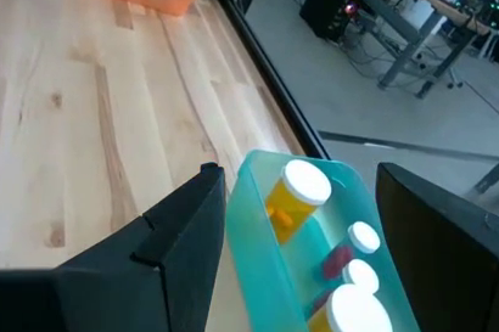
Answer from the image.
approach-axis distance from fingertips to the white cap at pixel (306, 181): 0.203 meters.
